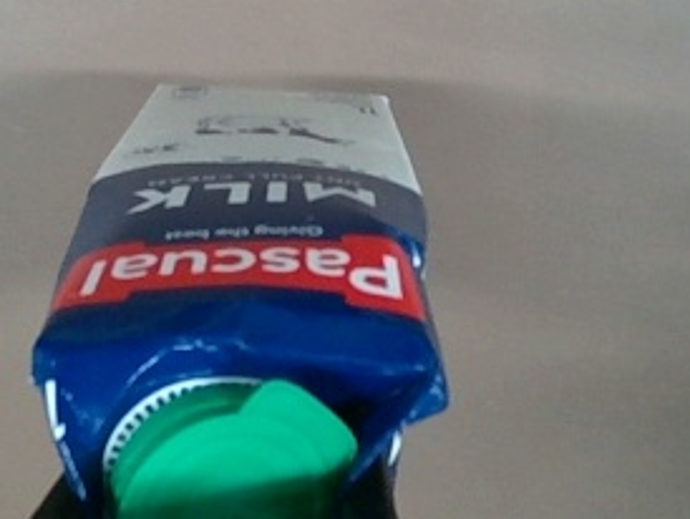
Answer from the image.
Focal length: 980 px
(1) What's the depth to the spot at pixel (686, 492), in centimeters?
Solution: The depth is 46.3 cm.
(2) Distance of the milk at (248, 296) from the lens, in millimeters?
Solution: Around 133 mm.
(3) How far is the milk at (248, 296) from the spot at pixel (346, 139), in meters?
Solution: Somewhere around 0.081 m.
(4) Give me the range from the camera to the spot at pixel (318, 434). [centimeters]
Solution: It's roughly 12.6 cm from the lens.
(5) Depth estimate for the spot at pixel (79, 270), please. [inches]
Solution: It's about 5.7 in away.
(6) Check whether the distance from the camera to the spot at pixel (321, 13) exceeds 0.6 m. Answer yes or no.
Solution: No
